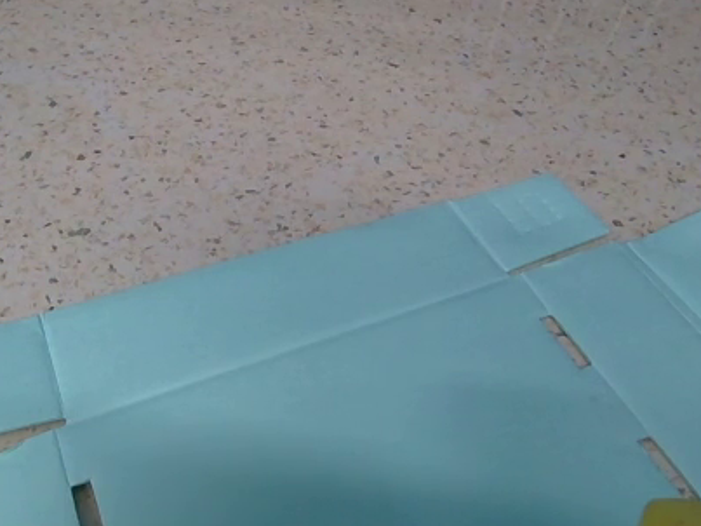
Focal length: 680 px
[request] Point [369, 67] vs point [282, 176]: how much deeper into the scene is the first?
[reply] about 5.2 cm
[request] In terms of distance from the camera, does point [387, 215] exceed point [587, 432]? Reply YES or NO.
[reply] YES
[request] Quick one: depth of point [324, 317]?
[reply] about 20.9 cm
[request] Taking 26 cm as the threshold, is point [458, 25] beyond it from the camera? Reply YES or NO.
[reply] YES
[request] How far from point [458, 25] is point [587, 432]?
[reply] about 21.3 cm
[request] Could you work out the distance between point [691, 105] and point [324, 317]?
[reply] about 20.2 cm
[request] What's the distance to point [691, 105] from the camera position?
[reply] about 30.9 cm
